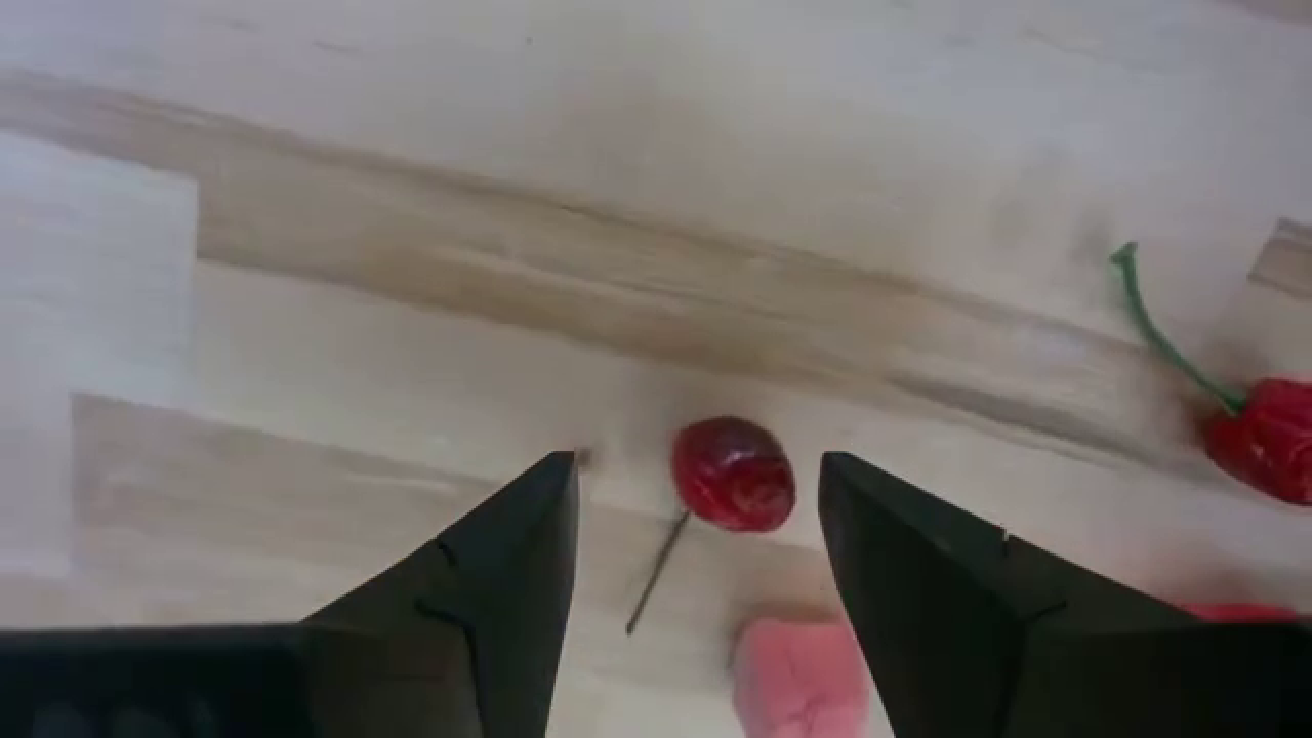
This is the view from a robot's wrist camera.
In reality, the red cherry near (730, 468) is 2.2 cm wide.
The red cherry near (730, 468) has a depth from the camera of 11.6 cm.
